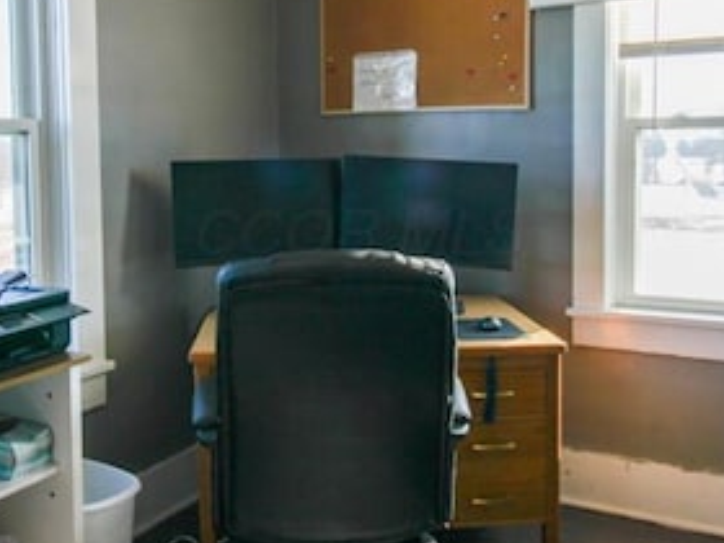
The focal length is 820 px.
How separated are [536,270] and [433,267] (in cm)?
133

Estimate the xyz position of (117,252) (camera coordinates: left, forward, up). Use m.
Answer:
(0.79, 2.66, 0.07)

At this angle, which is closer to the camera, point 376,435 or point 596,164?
point 376,435

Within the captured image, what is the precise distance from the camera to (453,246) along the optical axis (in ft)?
9.01

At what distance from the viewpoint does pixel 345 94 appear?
322cm

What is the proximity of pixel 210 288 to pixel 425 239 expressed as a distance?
0.87 m

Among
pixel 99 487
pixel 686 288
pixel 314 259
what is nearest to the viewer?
pixel 314 259

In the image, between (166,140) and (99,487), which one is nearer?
(99,487)

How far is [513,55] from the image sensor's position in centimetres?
289

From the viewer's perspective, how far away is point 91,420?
2.60 metres

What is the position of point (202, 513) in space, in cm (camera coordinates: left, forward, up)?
(43, 227, -66)

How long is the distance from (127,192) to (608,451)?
73.7 inches

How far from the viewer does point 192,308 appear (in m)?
3.01

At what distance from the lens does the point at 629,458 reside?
2.87 m

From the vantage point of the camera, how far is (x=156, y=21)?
273 centimetres

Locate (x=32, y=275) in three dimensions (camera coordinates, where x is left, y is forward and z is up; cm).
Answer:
(99, 247, -1)

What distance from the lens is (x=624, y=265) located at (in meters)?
2.85

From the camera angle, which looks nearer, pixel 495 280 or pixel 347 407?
pixel 347 407

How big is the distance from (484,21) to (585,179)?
0.68 meters

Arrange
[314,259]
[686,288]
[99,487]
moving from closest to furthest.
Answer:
[314,259] < [99,487] < [686,288]

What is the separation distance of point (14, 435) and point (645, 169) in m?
2.10

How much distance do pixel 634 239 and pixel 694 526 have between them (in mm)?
976

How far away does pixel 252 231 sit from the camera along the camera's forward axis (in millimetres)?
2782
